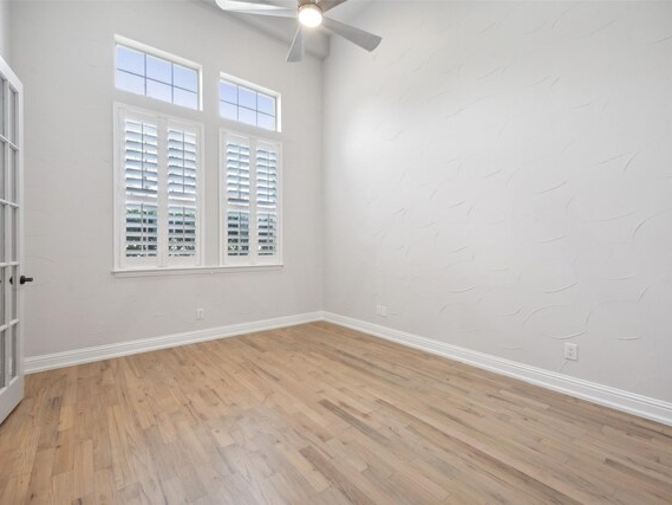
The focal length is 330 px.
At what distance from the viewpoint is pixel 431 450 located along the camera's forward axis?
1831 mm

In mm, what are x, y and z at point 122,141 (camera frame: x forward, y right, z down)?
(3408, -2190, -1141)

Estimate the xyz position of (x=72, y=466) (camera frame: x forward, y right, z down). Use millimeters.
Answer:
(1712, -1350, 1097)

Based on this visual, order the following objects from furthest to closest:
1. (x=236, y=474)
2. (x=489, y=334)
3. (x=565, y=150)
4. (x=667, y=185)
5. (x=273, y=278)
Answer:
(x=273, y=278), (x=489, y=334), (x=565, y=150), (x=667, y=185), (x=236, y=474)

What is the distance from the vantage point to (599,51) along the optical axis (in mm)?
2366

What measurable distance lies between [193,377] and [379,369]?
166 cm

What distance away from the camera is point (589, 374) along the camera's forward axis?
2449 mm

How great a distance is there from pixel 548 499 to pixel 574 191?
2114 mm

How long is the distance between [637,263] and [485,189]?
126 cm

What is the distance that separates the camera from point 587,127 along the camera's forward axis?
2434 mm

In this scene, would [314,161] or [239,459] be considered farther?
[314,161]

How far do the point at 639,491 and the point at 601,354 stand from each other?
1.10 metres

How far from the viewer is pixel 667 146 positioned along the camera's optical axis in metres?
2.10

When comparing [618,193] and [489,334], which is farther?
[489,334]

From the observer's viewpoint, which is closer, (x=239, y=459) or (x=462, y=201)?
(x=239, y=459)

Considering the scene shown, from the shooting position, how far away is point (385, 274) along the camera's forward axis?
4091 mm

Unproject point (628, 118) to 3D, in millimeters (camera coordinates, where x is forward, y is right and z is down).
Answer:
(2248, 2063, -940)

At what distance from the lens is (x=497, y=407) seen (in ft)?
7.64

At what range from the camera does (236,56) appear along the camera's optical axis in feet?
13.8

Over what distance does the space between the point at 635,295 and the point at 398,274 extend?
2155 mm

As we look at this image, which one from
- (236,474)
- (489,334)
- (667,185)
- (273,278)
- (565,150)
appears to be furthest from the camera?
(273,278)

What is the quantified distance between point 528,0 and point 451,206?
1.83m

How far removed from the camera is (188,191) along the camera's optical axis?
12.5ft
